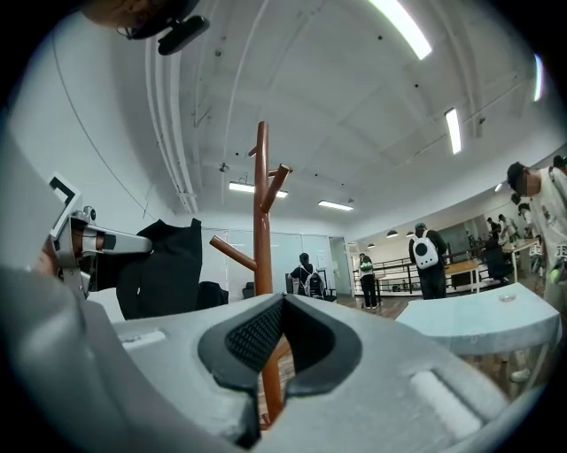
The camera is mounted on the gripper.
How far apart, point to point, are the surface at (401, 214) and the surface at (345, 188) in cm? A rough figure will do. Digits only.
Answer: 199
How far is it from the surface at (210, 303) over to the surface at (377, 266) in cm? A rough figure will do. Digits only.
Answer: 548
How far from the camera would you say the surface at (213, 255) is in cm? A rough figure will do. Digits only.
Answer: 294
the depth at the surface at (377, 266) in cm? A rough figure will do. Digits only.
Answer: 446
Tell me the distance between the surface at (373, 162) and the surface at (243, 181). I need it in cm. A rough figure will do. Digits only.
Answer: 339
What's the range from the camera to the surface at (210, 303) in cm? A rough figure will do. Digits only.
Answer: 156
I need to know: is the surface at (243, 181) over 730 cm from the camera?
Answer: No.
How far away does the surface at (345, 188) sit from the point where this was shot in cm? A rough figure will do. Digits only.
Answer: 398
